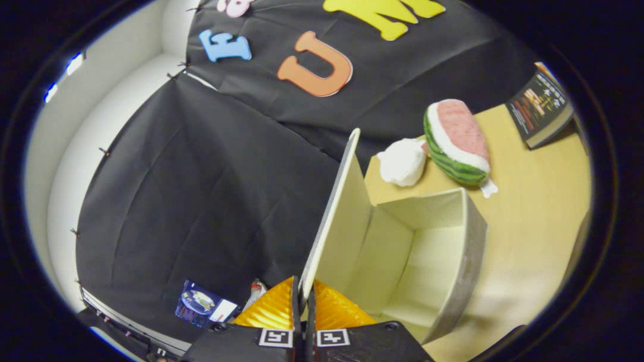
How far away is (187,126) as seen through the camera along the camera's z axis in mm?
860

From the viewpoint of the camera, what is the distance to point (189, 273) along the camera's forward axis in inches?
30.25

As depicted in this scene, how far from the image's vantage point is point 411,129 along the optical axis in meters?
0.742

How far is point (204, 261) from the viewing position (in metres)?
0.826

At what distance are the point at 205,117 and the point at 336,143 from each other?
2.525 ft

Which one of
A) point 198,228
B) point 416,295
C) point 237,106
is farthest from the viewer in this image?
point 237,106

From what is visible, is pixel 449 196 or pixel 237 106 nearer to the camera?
pixel 449 196

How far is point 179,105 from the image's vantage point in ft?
2.756

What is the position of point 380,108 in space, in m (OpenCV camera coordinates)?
(0.248, -0.351, 0.730)

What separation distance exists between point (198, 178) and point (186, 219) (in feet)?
0.879

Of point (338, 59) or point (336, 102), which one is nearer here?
point (338, 59)

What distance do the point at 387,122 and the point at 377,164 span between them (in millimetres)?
238

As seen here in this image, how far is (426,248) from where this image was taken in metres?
0.368

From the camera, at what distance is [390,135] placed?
0.817 meters

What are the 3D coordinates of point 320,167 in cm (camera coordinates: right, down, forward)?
(-0.6, -8.9, 106.2)

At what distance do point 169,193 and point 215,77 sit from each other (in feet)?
2.732

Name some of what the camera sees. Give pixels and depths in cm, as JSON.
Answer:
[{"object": "open storage box", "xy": [428, 261], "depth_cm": 34.2}]

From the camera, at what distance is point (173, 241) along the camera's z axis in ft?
2.497
